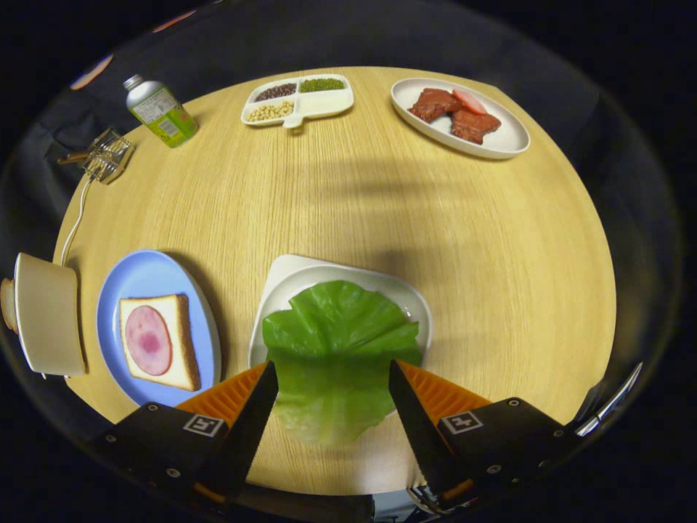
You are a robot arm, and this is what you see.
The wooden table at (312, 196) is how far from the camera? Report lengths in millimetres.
226 millimeters
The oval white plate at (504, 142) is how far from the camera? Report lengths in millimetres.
228 millimeters
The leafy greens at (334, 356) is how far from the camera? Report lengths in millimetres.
173 millimeters
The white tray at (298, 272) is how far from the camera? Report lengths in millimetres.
195 millimeters
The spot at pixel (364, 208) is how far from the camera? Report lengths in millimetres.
219 millimeters
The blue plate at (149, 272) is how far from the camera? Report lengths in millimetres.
192 millimeters
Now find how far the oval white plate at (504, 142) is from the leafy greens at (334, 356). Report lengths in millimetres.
355 millimeters
